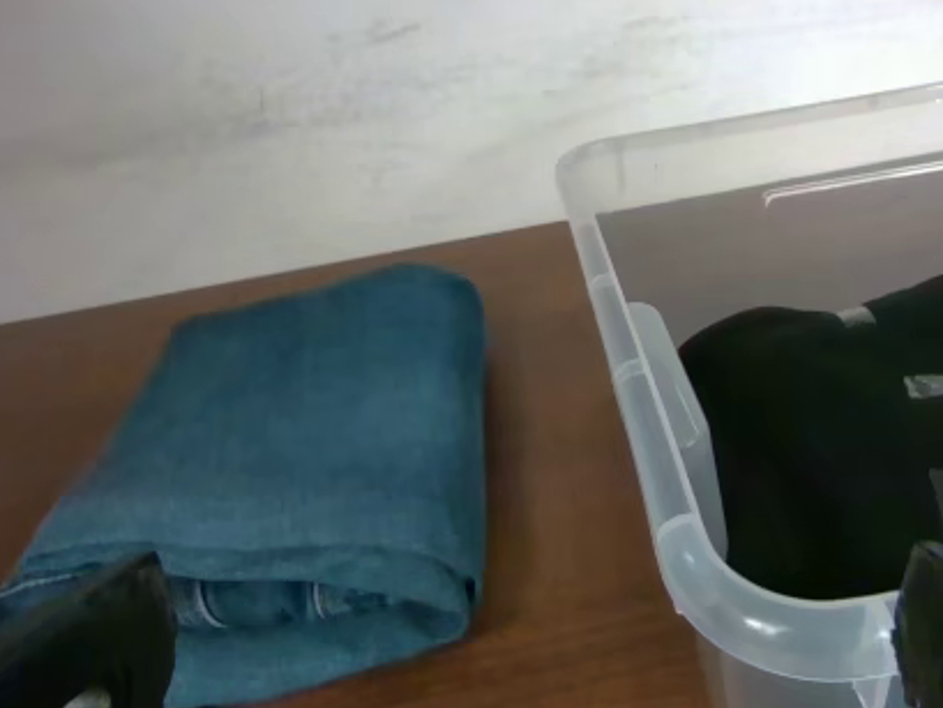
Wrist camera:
<question>To hold on to the part of the black cloth located at (828, 443) with a single half-width crop, which side should I cut away, left or right? Format: JSON</question>
<answer>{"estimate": "left"}</answer>
<question>Going by the picture, should the container located at (808, 206) be shifted right or left to make it less off-centre? Format: JSON</question>
<answer>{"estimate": "left"}</answer>
<question>If something struck the blue garment located at (291, 469) on its left as seen in the photo, would the blue garment located at (291, 469) move toward the middle or the edge of the frame? Format: JSON</question>
<answer>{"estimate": "the middle"}</answer>
<question>Of right or left, which half of the picture contains the part of the black cloth located at (828, 443)? Format: JSON</question>
<answer>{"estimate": "right"}</answer>
<question>Swinging the camera left or right: which one points it more away from the blue garment located at (291, 469)? Format: JSON</question>
<answer>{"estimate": "right"}</answer>
